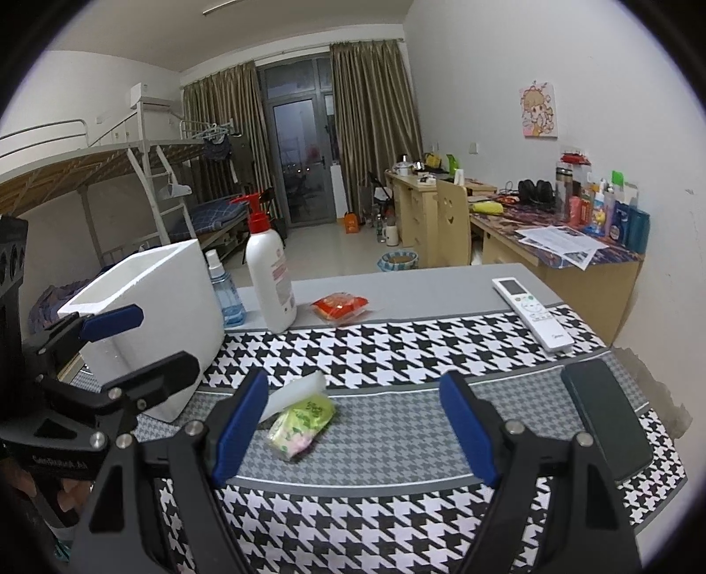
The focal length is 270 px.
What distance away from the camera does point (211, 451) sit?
0.06 meters

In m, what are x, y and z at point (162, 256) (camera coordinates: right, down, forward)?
(-0.267, -0.061, 0.306)

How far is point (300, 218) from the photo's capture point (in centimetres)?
385.8

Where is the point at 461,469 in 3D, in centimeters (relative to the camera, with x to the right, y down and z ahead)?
(9.0, 14.1, 18.1)

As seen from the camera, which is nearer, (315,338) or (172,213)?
(315,338)

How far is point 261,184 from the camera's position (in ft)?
11.11

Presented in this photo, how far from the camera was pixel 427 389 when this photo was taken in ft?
0.87

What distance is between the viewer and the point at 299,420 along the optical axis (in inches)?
8.71

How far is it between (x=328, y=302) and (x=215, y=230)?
2.88 metres

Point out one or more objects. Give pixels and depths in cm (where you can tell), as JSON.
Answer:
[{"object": "cylinder", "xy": [294, 395], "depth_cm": 22.1}, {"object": "small blue spray bottle", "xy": [223, 287], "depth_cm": 38.5}, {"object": "black phone", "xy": [607, 424]}, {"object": "packet", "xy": [302, 420], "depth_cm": 22.1}, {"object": "white remote", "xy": [532, 314], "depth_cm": 31.7}]

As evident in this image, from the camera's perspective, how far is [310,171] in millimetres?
3513

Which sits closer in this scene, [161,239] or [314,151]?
[161,239]

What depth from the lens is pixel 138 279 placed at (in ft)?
0.69

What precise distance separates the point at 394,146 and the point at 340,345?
360.3 cm

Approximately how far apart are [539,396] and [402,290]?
281 mm

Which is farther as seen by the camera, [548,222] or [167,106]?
[167,106]

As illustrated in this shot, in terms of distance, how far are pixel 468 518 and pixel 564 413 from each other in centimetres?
14.8

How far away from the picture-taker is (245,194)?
332.5 cm
